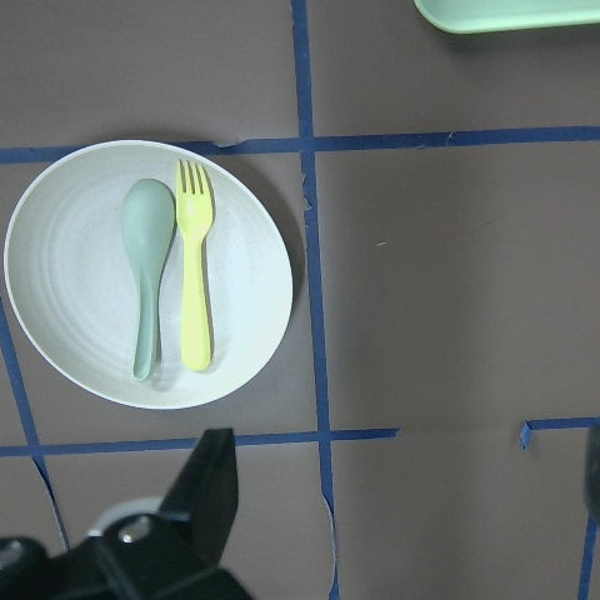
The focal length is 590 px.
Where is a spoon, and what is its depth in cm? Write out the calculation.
Pixel: (148, 221)
Edge pixels: (148, 179), (148, 376)
Size in the image = 376 - 179 = 197 px
Actual size: about 14.8 cm
Depth = focal length * actual size / size in the image = 590 * 14.8 / 197 = 44.3 cm
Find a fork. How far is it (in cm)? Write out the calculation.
Pixel: (195, 199)
Edge pixels: (195, 164), (195, 370)
Size in the image = 370 - 164 = 206 px
Actual size: about 15.4 cm
Depth = focal length * actual size / size in the image = 590 * 15.4 / 206 = 44.1 cm
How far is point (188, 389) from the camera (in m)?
0.450
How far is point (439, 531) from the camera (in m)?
0.524
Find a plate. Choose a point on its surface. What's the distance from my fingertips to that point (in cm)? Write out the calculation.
Where the fingertips would meet: at (409, 440), depth: about 15.9 cm
Plate: at (70, 281), depth: about 43.3 cm
Ahead = object depth - fingertip depth = 43.3 - 15.9 = 27.4 cm
Right of the fingertips: about -23.2 cm
Down from the fingertips: about -5.1 cm
Total distance = sqrt(ahead^2 + right^2 + down^2) = sqrt(27.4^2 + (-23.2)^2 + (-5.1)^2) = 36.3 cm
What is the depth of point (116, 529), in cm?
9.7
